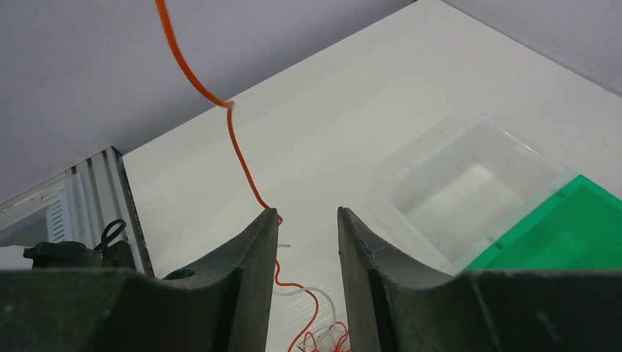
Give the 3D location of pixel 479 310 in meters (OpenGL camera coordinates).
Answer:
(0.017, -0.014, -0.032)

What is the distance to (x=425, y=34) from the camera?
1.996 ft

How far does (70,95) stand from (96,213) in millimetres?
192

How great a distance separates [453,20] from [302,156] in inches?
16.37

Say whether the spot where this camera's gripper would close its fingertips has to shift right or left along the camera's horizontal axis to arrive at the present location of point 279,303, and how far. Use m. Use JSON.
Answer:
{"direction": "left", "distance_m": 0.035}

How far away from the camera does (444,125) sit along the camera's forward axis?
48.6 centimetres

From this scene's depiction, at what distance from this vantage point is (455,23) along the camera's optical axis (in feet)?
2.00

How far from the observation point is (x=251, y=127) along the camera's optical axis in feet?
1.82

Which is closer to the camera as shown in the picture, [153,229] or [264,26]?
[153,229]

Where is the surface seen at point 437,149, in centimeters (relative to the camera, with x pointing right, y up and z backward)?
(15.3, 3.3, -37.7)

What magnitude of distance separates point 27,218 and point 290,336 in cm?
50.1

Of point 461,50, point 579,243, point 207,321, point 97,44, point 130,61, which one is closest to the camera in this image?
point 207,321

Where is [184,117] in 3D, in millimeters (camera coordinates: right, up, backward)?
(-250, 119, -634)

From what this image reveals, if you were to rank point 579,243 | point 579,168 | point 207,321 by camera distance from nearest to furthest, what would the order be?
1. point 207,321
2. point 579,243
3. point 579,168

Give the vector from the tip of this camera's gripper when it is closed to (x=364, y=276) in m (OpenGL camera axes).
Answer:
(0.015, -0.008, 0.070)

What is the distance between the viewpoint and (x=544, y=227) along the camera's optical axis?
1.231ft

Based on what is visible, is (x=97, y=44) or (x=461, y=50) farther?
(x=461, y=50)

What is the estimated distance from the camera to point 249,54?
0.61 m

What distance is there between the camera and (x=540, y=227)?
14.79 inches

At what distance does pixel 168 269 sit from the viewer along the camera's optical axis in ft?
1.44

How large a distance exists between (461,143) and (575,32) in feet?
1.00

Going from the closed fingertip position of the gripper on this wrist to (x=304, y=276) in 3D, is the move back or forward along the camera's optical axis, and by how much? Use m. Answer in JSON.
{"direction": "forward", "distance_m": 0.250}

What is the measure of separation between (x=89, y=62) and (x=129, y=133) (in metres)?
0.15

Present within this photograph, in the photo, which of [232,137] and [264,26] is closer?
[232,137]

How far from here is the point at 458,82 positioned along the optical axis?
1.731ft

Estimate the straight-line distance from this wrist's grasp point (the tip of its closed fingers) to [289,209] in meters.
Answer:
0.31

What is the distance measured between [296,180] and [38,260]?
1.015 feet
